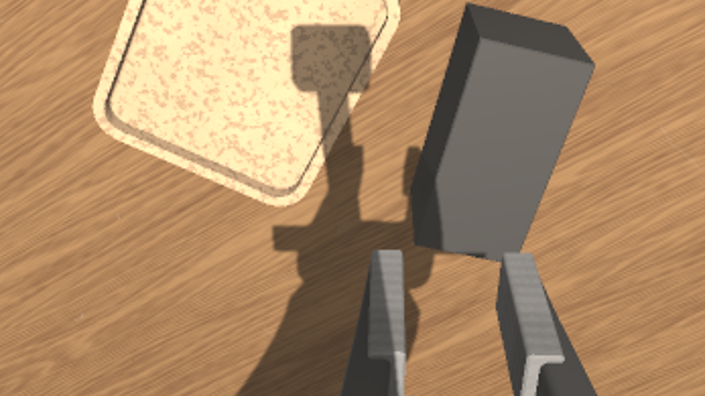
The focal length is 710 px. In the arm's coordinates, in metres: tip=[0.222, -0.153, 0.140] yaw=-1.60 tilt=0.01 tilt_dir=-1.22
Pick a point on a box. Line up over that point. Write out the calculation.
Box: at (496, 133)
Where the gripper would land: (413, 5)
Gap right in the image ≈ 0.037 m
Gap up in the image ≈ -0.042 m
Image right, in the arm's axes = (cos(yaw), sin(yaw)) = (cos(-1.60), sin(-1.60)) = (-0.029, -1.000)
Image up, in the arm's axes = (-sin(yaw), cos(yaw)) = (1.000, -0.029)
Move = gap right × image right + gap up × image up = 0.037 × (-0.029, -1.000) + (-0.042) × (1.000, -0.029) = (-0.043, -0.036) m
Target = tip + move = (0.222, -0.153) + (-0.043, -0.036) = (0.179, -0.189) m
Length of the move = √((-0.043)² + (-0.036)²) = 0.056 m
Already lined up (within 0.02 m)? 0.056 ≥ 0.02, so no
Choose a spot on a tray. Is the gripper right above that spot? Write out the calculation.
Tray: at (242, 47)
Where the gripper would land: (413, 5)
Gap right in the image ≈ -0.086 m
Gap up in the image ≈ -0.023 m
Image right, in the arm's axes = (cos(yaw), sin(yaw)) = (cos(-1.60), sin(-1.60)) = (-0.029, -1.000)
Image up, in the arm's axes = (-sin(yaw), cos(yaw)) = (1.000, -0.029)
Move = gap right × image right + gap up × image up = -0.086 × (-0.029, -1.000) + (-0.023) × (1.000, -0.029) = (-0.021, 0.087) m
Target = tip + move = (0.222, -0.153) + (-0.021, 0.087) = (0.201, -0.066) m
Length of the move = √((-0.021)² + 0.087²) = 0.089 m
Lined up (within 0.02 m)? 0.089 ≥ 0.02, so no
